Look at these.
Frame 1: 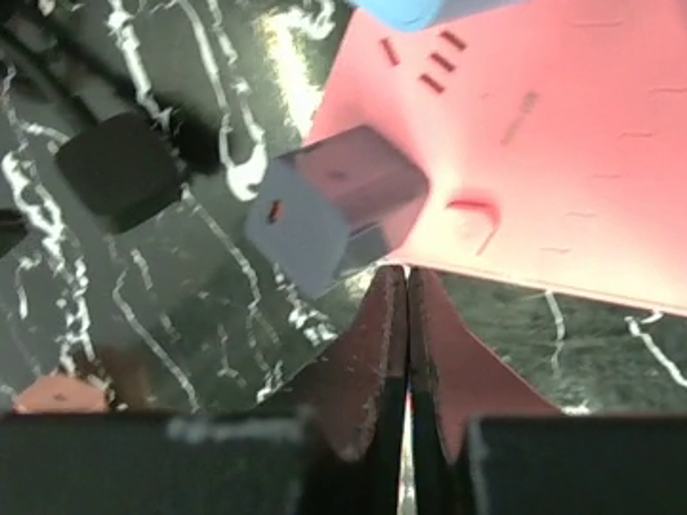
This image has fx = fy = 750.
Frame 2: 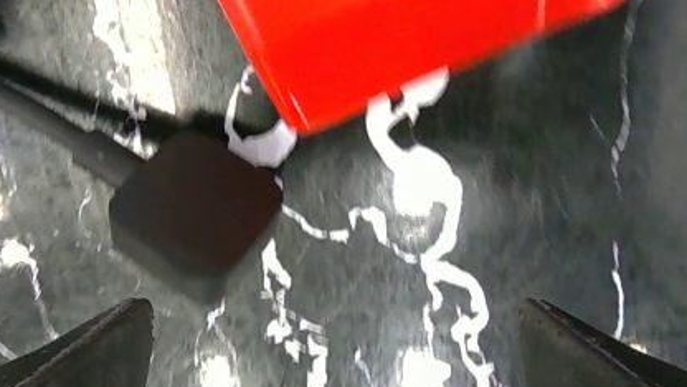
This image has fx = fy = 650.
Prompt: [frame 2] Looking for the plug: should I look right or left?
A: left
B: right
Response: A

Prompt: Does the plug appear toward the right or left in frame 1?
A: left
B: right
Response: A

